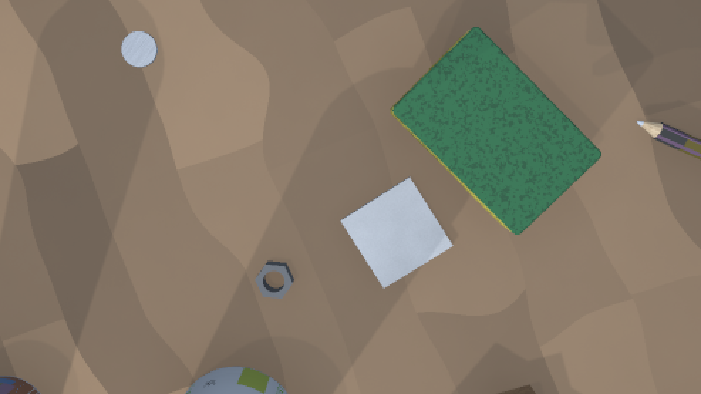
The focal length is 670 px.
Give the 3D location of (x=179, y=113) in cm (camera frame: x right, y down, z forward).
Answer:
(-10.0, -4.9, 38.5)

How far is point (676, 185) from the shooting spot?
38.8 centimetres

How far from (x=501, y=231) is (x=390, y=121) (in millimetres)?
91

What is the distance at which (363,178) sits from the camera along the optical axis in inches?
15.30

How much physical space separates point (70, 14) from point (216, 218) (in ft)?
0.474

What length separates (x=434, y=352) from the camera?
40.0 centimetres

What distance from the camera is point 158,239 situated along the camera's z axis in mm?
393

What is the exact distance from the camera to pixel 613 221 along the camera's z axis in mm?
391

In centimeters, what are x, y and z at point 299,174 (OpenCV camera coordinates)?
(-3.0, -1.3, 38.9)

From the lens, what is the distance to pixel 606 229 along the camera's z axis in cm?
39.1

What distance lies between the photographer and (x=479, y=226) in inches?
15.42

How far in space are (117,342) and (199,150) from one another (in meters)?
0.128

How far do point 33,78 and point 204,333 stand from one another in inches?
7.10

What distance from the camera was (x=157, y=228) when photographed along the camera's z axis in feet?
1.288
